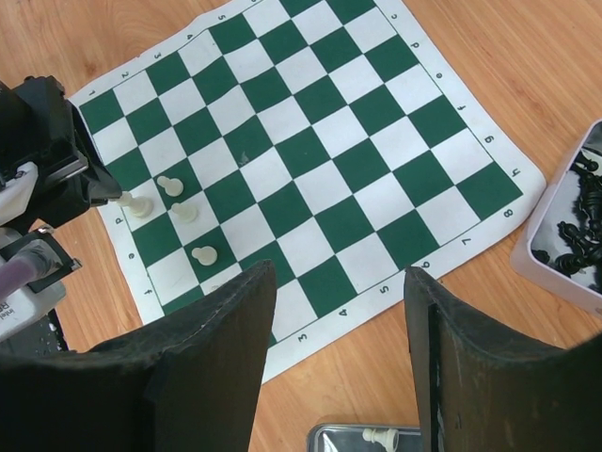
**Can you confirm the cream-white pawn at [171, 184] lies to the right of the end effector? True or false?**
false

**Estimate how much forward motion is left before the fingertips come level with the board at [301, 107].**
22.8 centimetres

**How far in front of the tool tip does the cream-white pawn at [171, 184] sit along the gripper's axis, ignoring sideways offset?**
16.9 centimetres

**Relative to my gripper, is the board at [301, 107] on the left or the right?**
left

